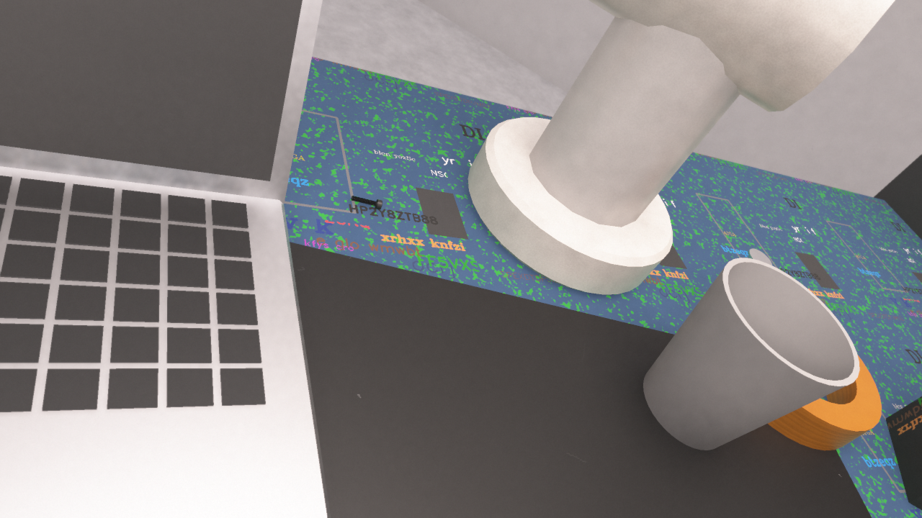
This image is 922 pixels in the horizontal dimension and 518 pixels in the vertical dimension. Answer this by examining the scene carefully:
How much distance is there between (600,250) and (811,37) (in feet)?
0.495

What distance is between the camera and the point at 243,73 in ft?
0.979

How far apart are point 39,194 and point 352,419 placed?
6.36 inches

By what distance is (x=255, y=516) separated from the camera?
0.729 feet

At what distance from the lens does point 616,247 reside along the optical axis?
1.288ft

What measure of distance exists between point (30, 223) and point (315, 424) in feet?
0.461

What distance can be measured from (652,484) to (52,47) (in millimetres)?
332

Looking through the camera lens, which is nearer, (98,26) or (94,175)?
(98,26)

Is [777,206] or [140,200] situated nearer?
[140,200]

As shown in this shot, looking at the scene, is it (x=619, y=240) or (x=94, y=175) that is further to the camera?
(x=619, y=240)

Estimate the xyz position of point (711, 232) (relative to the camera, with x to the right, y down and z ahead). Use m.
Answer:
(0.206, -0.022, 0.537)

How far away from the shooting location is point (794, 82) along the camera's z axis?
12.34 inches

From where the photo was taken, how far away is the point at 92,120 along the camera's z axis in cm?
28.2

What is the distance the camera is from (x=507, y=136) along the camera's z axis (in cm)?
43.0

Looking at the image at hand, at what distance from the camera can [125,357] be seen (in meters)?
0.240

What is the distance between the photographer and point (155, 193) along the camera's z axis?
11.79 inches

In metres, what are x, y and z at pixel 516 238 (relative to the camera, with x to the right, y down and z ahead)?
(0.034, -0.012, 0.392)
